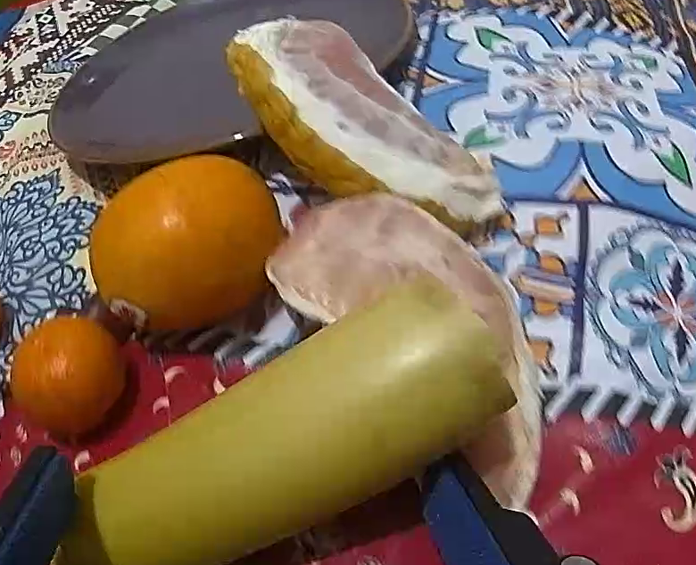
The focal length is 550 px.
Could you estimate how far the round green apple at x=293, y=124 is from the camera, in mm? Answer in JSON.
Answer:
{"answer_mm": null}
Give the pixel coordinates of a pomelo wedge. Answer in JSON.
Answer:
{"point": [366, 120]}
